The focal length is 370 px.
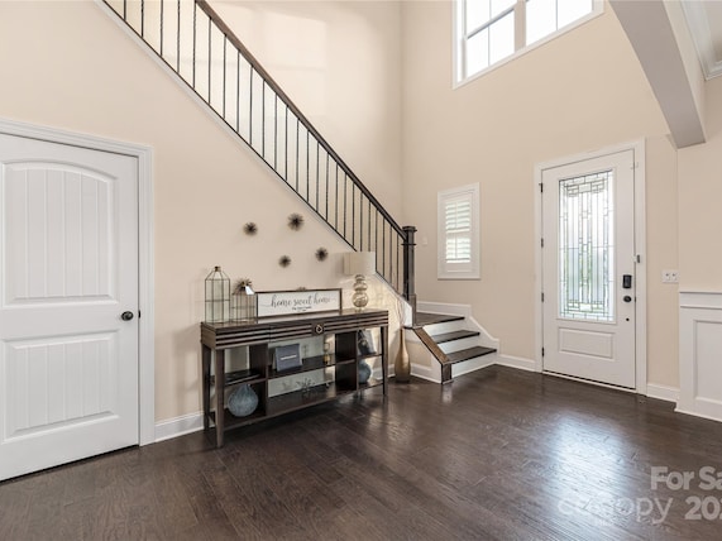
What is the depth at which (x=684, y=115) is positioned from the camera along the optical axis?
267 cm

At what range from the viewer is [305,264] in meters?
3.53

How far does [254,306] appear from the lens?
3120mm

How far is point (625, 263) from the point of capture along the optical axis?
3.59 meters

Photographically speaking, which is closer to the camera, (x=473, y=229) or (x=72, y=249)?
(x=72, y=249)

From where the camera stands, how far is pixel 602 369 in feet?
12.3

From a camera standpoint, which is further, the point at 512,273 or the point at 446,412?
the point at 512,273

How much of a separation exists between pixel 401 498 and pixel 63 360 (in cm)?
229

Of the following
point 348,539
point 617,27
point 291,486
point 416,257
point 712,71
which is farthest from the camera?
point 416,257

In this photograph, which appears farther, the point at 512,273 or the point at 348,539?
the point at 512,273

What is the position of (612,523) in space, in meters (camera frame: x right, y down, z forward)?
(1.22, 1.23, 1.75)

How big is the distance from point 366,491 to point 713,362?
3.01 metres

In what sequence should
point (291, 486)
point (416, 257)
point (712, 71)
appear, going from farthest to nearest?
point (416, 257) > point (712, 71) > point (291, 486)

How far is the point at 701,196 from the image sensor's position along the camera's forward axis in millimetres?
2988

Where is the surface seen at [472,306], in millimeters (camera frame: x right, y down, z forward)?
(1536, 495, 5038)

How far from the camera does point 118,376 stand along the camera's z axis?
2661 millimetres

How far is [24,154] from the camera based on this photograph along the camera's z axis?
237 cm

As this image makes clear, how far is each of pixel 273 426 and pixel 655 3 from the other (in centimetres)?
354

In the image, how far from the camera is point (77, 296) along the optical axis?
2.54 meters

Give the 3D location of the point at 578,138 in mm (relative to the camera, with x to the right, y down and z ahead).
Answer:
(2376, -1440, 3949)

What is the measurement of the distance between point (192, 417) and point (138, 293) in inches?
40.8

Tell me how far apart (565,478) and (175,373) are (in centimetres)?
274

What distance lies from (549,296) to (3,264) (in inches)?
186
